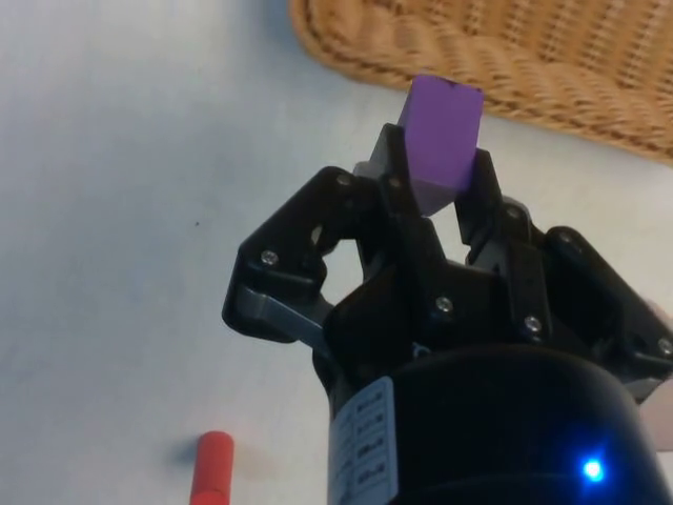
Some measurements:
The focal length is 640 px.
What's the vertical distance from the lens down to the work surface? The camera is at 38.8 centimeters.
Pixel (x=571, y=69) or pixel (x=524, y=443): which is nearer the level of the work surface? It's pixel (x=571, y=69).
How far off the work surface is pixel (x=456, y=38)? It's 2.4 centimeters up.
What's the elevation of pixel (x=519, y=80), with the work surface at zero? It's 4.6 centimeters up.
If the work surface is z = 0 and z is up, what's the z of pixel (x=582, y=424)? Its height is 30.9 centimeters.
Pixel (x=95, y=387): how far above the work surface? Its height is 0.0 centimeters.
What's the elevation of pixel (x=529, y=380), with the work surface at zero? Its height is 30.1 centimeters.
